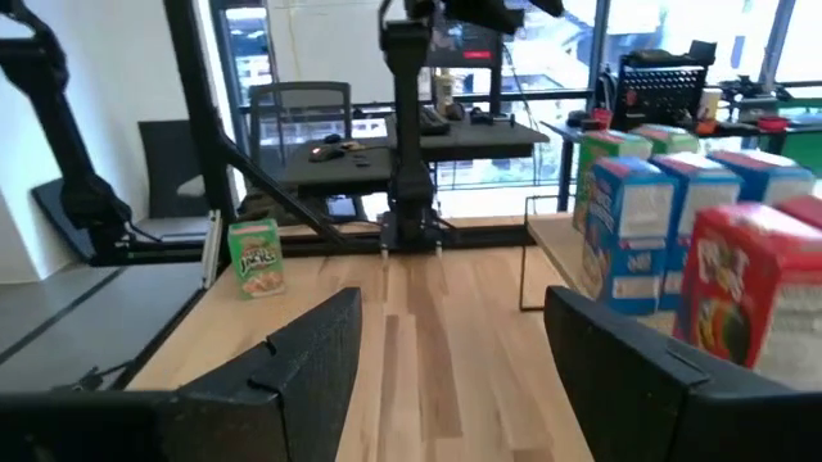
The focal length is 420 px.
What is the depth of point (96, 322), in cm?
217.8
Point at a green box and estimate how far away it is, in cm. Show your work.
Location: (254, 248)
Edge pixels: (232, 263), (281, 253)
Span in the image = √((281 − 232)² + (263 − 253)²) = 50 px
Real span ≈ 7.7 cm
Depth = focal length × real span / span in the image = 420 × 7.7 / 50 = 64.7 cm
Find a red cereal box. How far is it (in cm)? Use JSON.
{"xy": [749, 315], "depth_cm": 20.9}
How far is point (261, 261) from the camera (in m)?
0.675
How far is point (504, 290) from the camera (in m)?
0.693
